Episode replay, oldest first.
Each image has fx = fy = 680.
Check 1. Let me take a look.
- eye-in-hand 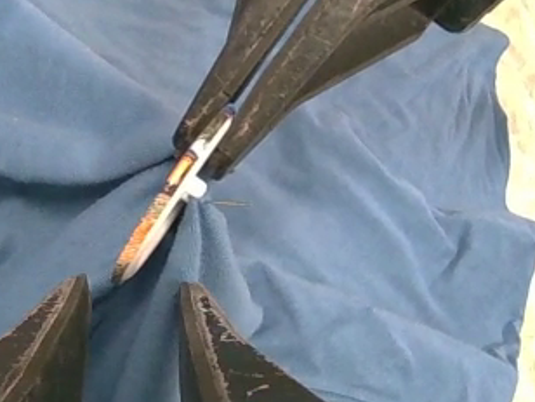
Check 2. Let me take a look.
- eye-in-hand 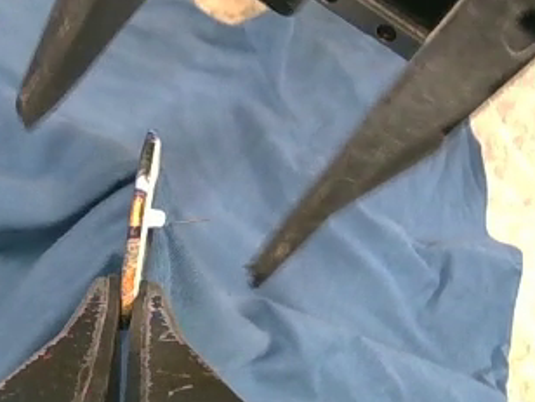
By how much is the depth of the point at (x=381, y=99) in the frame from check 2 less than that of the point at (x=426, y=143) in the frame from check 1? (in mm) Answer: 266 mm
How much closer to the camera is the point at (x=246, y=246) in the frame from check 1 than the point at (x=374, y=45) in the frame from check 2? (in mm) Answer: 175 mm
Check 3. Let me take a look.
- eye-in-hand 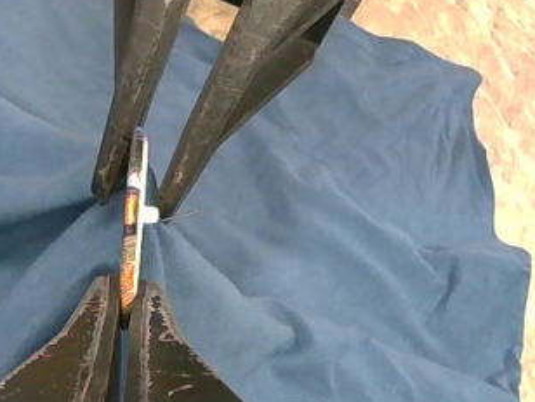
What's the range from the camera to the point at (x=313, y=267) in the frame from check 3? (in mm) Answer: 366 mm
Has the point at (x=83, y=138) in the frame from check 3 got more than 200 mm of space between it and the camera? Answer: yes
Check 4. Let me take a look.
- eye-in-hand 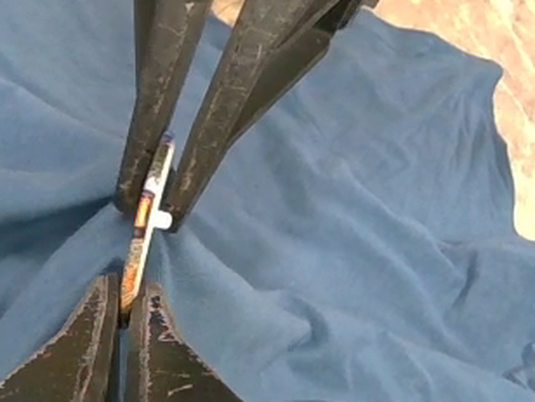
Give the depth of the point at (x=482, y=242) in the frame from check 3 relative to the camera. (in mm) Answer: 436 mm
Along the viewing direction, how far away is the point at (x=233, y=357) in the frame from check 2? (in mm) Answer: 297 mm
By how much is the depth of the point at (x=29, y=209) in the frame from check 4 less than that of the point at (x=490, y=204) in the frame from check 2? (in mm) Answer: 198 mm
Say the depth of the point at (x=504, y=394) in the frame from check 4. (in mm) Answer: 353 mm
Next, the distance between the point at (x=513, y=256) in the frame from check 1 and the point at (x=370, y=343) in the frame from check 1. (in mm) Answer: 118 mm
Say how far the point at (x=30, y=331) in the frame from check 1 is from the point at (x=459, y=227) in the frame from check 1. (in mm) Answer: 306 mm
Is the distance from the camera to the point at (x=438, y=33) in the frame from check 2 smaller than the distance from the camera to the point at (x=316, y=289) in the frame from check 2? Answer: yes
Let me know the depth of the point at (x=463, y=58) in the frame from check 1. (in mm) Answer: 476 mm
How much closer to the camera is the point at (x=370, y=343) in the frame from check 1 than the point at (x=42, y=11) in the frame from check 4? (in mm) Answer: 64 mm
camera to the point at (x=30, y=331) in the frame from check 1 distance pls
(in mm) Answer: 107 mm
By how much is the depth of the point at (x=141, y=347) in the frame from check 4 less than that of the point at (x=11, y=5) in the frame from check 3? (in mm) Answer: 273 mm
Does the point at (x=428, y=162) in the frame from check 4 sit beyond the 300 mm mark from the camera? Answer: yes
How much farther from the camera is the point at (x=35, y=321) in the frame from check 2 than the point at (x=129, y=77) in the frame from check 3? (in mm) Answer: 114 mm
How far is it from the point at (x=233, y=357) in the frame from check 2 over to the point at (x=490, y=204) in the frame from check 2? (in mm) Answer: 242 mm
